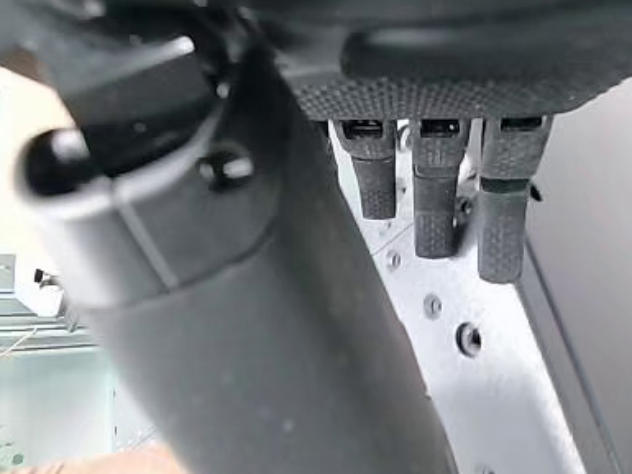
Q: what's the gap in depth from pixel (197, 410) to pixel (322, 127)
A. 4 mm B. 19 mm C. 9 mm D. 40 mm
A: D
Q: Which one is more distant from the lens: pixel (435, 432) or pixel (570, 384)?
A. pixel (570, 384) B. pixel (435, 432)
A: A
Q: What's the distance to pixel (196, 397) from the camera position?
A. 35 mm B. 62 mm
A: B
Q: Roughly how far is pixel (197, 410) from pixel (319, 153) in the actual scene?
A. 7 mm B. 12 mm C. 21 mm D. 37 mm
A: D
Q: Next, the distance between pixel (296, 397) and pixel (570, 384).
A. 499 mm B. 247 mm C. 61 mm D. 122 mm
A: D
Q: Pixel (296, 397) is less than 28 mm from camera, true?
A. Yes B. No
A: B
